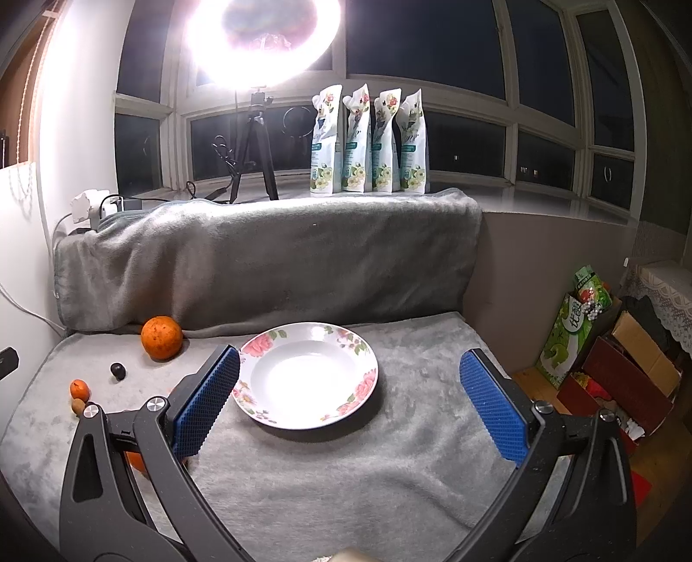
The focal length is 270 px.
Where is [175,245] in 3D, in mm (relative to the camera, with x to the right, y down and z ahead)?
(-257, -41, 337)

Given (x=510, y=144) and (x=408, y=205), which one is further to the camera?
(x=510, y=144)

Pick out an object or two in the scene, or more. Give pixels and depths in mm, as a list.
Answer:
- plate (260, 346): 339 mm

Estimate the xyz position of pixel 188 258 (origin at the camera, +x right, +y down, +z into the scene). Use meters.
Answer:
(-0.236, -0.022, 0.346)

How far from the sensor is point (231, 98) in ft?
2.743

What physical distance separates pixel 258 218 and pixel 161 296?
222 millimetres

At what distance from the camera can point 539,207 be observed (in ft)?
4.053

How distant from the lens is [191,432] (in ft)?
0.207

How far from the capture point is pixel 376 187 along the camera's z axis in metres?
0.541

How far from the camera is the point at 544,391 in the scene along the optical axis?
51.2 centimetres

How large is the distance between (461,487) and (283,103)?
1.209 m

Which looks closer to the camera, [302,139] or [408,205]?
[408,205]

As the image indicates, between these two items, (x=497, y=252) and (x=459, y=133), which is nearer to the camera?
(x=497, y=252)

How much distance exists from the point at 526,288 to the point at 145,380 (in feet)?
2.335

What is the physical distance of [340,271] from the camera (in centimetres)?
39.1

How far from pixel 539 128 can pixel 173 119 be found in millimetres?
1808

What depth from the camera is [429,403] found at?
0.899ft

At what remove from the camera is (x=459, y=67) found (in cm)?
90.1
